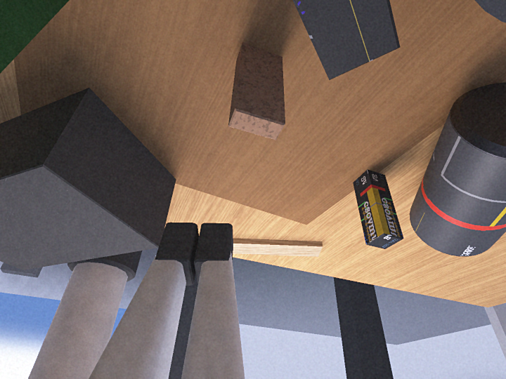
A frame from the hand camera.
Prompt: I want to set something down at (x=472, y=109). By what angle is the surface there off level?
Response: 90 degrees.

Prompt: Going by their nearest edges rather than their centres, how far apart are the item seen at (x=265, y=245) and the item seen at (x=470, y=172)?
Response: 12.1 cm.

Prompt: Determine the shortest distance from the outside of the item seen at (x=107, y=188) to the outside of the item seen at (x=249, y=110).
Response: 10.1 cm.

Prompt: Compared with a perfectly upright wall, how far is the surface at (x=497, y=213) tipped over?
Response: 84 degrees.

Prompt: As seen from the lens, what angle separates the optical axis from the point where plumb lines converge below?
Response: 53 degrees.

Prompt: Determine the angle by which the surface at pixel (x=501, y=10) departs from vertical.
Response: 90 degrees.

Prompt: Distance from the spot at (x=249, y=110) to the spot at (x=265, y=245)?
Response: 25.3 cm.

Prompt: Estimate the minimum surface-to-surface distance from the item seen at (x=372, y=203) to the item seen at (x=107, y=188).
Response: 16.2 cm.

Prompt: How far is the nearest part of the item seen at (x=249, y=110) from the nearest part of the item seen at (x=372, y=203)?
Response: 12.3 cm.

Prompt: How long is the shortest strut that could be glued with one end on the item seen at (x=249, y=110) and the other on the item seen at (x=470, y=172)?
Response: 10.4 cm.

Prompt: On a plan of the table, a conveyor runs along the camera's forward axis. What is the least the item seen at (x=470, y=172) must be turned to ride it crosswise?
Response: 79 degrees.

